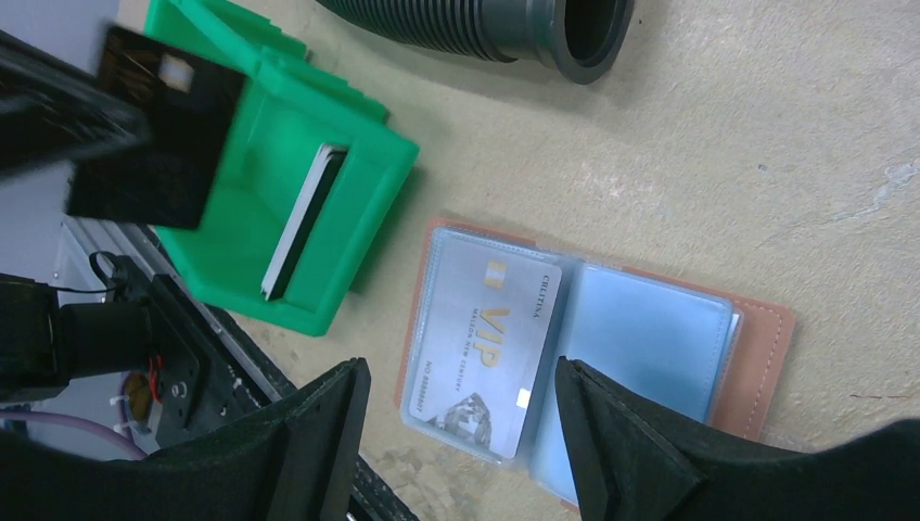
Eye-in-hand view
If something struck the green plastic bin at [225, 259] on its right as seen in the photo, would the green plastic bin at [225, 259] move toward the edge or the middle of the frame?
the edge
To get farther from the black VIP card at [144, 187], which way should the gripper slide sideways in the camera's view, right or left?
right
